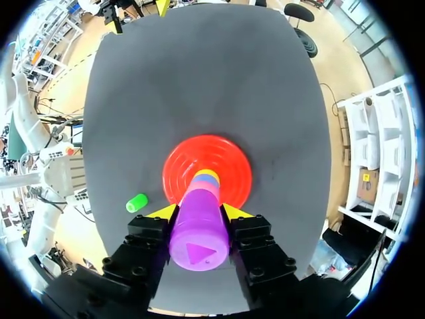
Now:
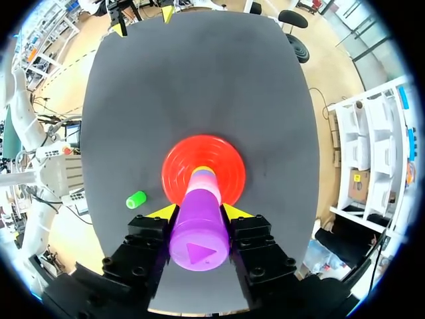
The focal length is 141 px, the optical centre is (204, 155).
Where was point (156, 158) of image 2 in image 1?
[157, 159]
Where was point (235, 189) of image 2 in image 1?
[241, 191]
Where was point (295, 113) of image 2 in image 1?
[305, 109]
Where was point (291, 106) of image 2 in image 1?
[300, 101]
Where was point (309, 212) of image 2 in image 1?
[317, 215]
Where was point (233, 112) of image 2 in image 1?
[238, 109]
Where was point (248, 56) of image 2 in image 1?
[253, 50]
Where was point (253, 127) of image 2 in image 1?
[259, 125]
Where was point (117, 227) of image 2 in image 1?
[120, 227]
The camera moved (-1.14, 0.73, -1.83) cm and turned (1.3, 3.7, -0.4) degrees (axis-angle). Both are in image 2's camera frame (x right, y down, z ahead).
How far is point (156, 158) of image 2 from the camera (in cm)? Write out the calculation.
In image 1: (157, 159)
Lens distortion: small
Without the rotation = (157, 159) rotated by (-1.3, -3.7, 0.4) degrees = (147, 162)
Disparity in x = 147 - 156 = -9 px, too small to triangulate
Depth by eye ≈ 29.3 cm
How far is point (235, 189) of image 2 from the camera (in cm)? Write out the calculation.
In image 1: (241, 191)
Lens distortion: small
Without the rotation = (241, 191) rotated by (-1.3, -3.7, 0.4) degrees = (231, 194)
Disparity in y = 194 - 189 = 5 px, too small to triangulate
Depth by eye ≈ 26.9 cm
